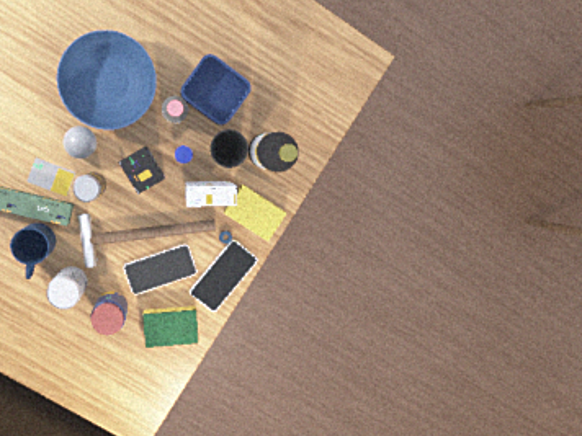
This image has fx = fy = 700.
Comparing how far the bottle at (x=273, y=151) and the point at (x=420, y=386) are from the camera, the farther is the point at (x=420, y=386).
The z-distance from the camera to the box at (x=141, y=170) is 1.34 meters.
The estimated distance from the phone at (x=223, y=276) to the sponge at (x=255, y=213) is 0.16 meters.
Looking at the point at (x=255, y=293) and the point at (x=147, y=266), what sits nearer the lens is the point at (x=147, y=266).
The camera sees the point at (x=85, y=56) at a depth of 1.40 meters.
